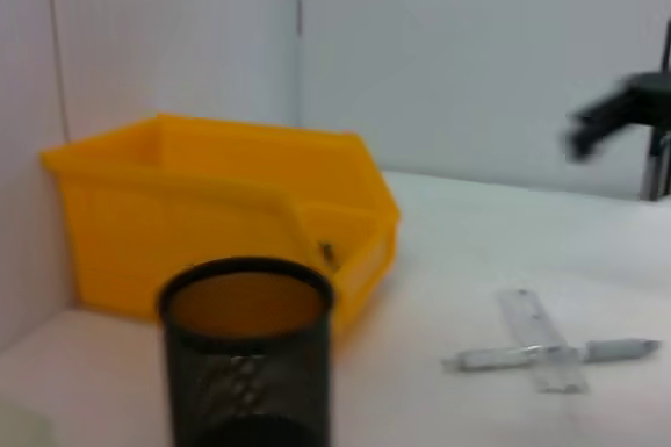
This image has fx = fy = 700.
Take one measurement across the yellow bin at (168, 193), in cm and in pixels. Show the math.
Real size ≈ 23.6 cm
Edge pixels: (65, 210), (395, 233)
Size in the image = √((395 − 65)² + (233 − 210)²) = 331 px
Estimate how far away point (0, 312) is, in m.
0.462
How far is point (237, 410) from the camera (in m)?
0.302
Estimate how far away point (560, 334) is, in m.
0.494
